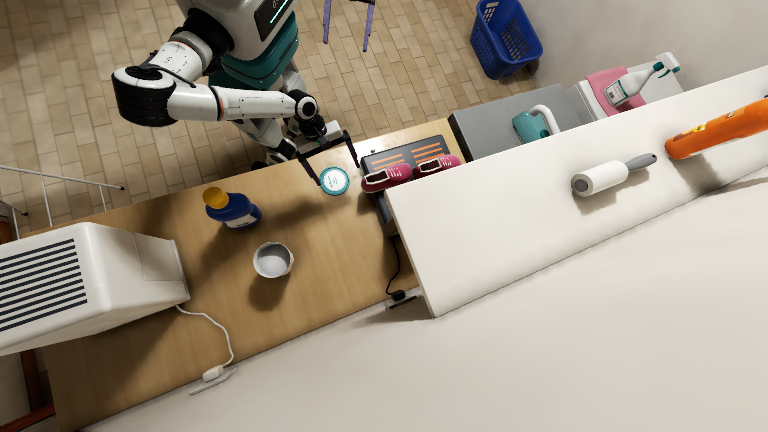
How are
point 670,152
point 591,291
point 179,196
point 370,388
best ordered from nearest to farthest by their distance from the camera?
point 370,388 < point 591,291 < point 670,152 < point 179,196

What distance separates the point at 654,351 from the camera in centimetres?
21.3

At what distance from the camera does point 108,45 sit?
1.88m

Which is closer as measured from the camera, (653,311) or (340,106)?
(653,311)

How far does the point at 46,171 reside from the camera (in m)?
1.67

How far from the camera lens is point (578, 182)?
612 mm

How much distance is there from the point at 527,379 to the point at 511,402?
3.1 centimetres

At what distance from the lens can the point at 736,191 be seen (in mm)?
611

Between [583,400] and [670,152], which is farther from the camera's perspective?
[670,152]

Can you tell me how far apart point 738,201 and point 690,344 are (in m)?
0.55

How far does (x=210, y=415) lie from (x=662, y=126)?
1.16m

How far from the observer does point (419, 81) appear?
224.0 cm

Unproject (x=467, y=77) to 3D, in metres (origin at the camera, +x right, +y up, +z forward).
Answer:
(0.677, 1.123, 2.327)

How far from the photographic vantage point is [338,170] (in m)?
1.05

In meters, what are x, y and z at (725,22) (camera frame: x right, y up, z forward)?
(1.620, 0.918, 1.361)

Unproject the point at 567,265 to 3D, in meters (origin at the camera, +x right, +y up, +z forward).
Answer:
(0.347, -0.094, 0.542)

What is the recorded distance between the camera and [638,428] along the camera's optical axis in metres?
0.16

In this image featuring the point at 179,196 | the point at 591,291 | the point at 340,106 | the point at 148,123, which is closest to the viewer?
the point at 591,291

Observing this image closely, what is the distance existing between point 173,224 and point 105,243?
1.057 feet

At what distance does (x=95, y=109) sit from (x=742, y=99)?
298.1cm

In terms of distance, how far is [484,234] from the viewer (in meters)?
0.58

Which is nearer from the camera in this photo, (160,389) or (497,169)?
(497,169)

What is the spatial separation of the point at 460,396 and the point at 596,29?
250.1cm
